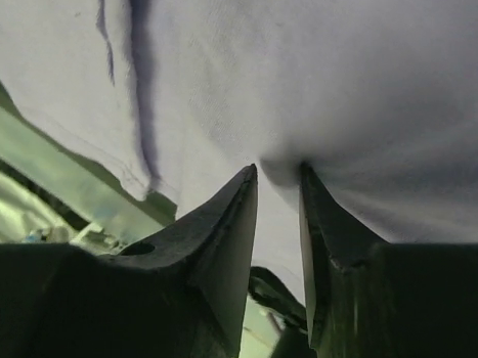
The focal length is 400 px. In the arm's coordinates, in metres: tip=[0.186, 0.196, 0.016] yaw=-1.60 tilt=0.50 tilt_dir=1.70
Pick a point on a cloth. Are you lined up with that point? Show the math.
Cloth: pixel (402, 36)
Where the gripper would land: (282, 167)
Offset right in the image ≈ 0.030 m
Offset up in the image ≈ 0.075 m
Image right, in the arm's axes = (cos(yaw), sin(yaw)) = (cos(-1.60), sin(-1.60)) = (-0.029, -1.000)
Image up, in the arm's axes = (-sin(yaw), cos(yaw)) = (1.000, -0.029)
Move = offset right * image right + offset up * image up = 0.030 * (-0.029, -1.000) + 0.075 * (1.000, -0.029) = (0.074, -0.032) m
Target = tip + move = (0.186, 0.196) + (0.074, -0.032) = (0.260, 0.164) m
Length of the move = sqrt(0.074^2 + (-0.032)^2) = 0.081 m
Lined up (within 0.02 m)? 0.081 >= 0.02, so no
